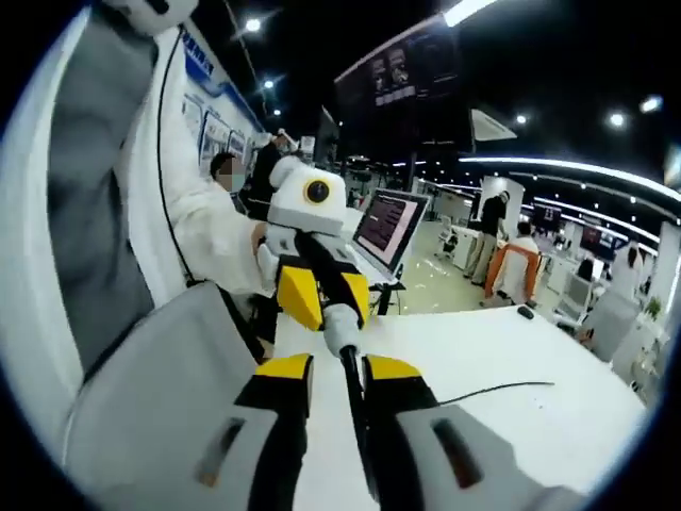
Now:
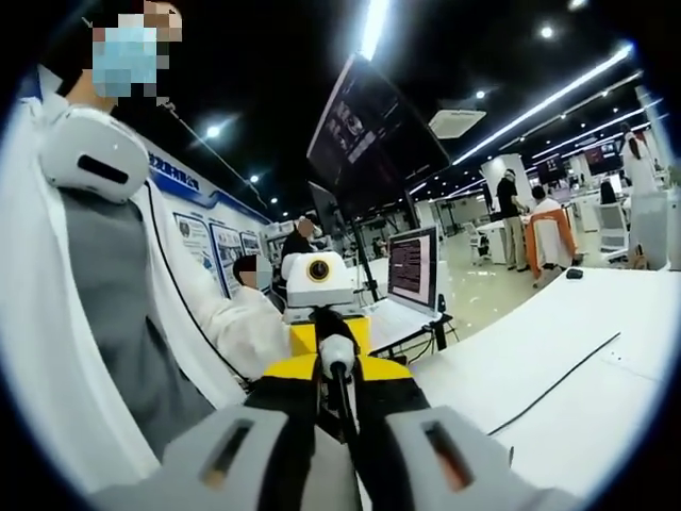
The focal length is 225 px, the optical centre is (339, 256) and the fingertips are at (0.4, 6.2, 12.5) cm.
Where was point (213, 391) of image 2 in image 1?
[155, 276]
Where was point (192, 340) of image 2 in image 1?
[152, 212]
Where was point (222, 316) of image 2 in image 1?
[193, 199]
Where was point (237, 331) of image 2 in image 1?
[201, 221]
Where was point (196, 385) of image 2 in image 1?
[138, 262]
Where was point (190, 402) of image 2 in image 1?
[127, 279]
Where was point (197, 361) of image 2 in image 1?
[149, 237]
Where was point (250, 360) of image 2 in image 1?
[204, 257]
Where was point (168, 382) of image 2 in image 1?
[110, 251]
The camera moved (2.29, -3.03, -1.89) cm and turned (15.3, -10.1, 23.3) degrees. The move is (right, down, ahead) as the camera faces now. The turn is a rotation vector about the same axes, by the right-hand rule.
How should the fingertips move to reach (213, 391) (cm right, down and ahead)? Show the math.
Same point in image 1: (155, 276)
Lens distortion: too large to triangulate
Depth ≈ 22.8 cm
Right of the camera ≈ -17.2 cm
Down from the camera ≈ 18.3 cm
Offset = (right, down, depth) − fingertips = (-17.2, 18.3, 22.8) − (0.4, 6.2, 12.5) = (-17.6, 12.1, 10.3) cm
If I closed now, would that point be between the fingertips? no
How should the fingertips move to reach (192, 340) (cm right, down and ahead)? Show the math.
Same point in image 1: (152, 212)
Lens distortion: too large to triangulate
Depth ≈ 24.6 cm
Right of the camera ≈ -20.5 cm
Down from the camera ≈ 11.6 cm
Offset = (right, down, depth) − fingertips = (-20.5, 11.6, 24.6) − (0.4, 6.2, 12.5) = (-20.9, 5.4, 12.1) cm
If I closed now, would that point be between the fingertips? no
